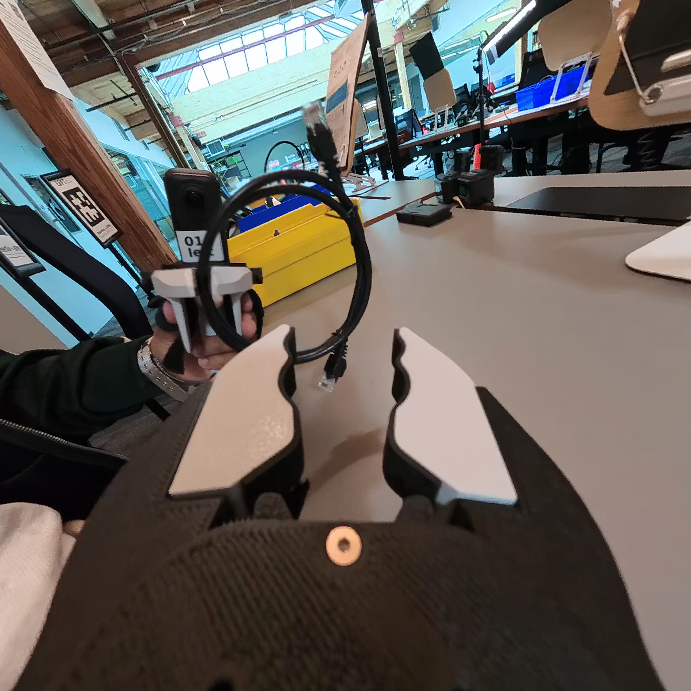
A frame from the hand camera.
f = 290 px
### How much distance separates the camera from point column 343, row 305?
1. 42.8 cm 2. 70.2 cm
1.

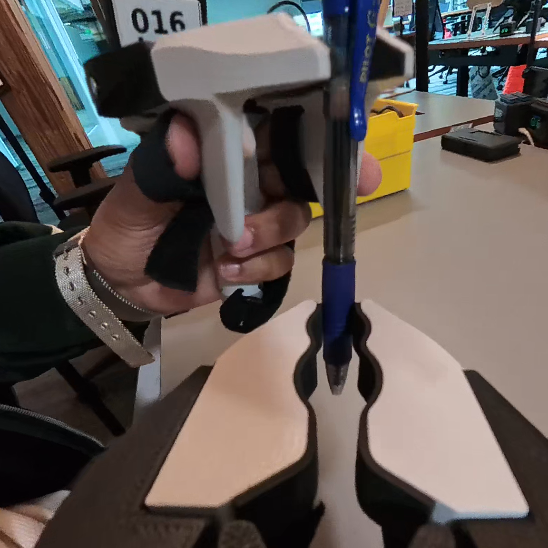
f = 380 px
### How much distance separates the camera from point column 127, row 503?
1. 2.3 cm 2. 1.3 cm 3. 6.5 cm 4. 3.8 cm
3.

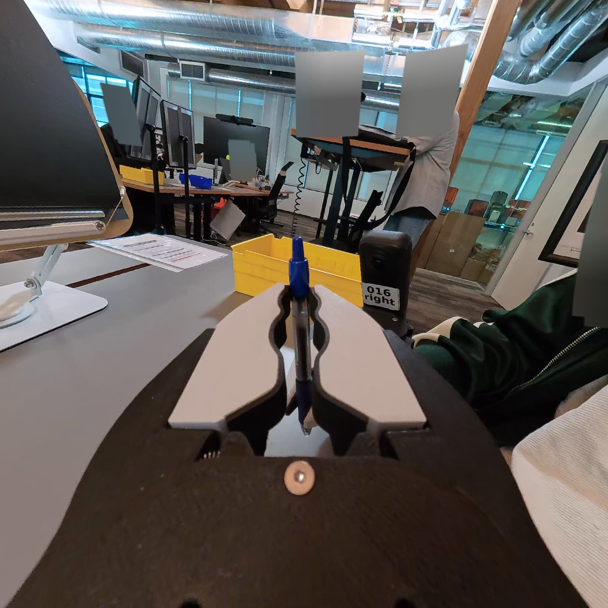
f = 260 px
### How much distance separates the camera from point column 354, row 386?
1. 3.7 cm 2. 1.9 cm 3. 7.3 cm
3.

